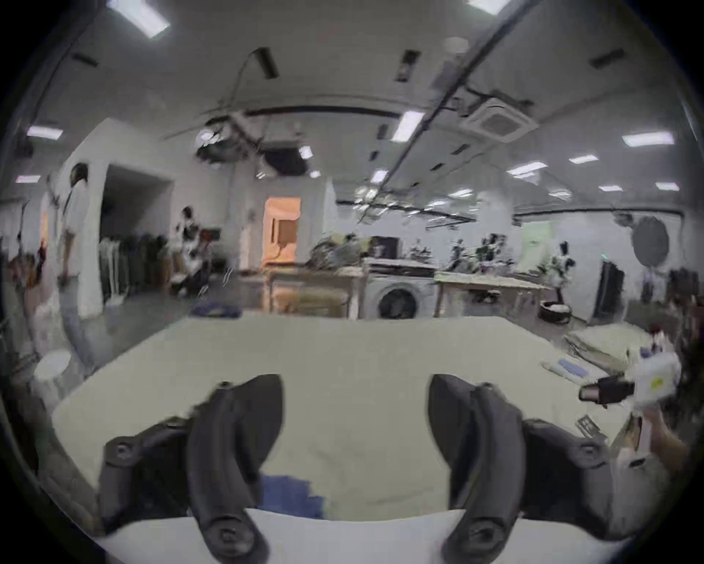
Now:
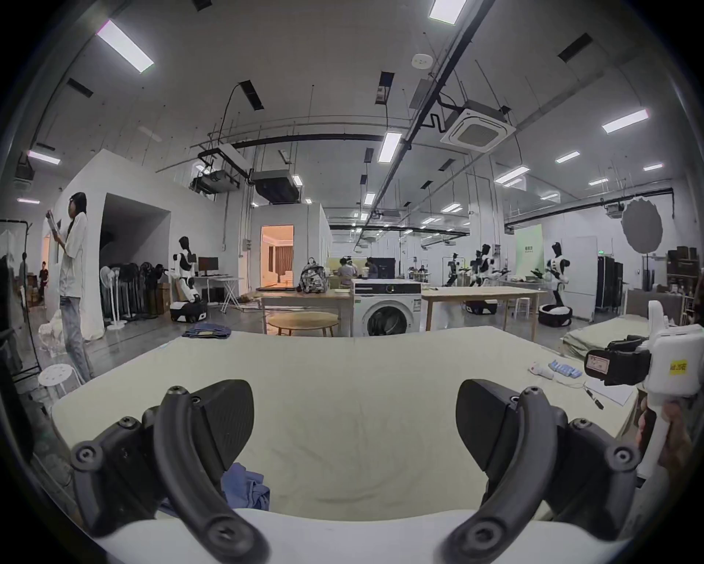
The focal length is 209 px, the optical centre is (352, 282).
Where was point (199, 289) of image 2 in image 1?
[200, 262]
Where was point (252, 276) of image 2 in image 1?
[254, 248]
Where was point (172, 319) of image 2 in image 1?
[172, 293]
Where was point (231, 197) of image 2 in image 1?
[238, 167]
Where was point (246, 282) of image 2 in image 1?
[247, 255]
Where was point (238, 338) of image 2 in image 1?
[251, 319]
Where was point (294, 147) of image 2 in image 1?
[307, 118]
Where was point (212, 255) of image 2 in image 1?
[215, 226]
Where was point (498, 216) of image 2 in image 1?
[507, 207]
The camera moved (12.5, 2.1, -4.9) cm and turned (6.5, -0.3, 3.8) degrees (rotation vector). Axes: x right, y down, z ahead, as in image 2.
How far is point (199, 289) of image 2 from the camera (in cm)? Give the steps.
In image 1: (200, 262)
Lens distortion: too large to triangulate
Depth ≈ 462.6 cm
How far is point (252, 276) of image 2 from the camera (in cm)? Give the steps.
In image 1: (254, 248)
Lens distortion: too large to triangulate
Depth ≈ 638.1 cm
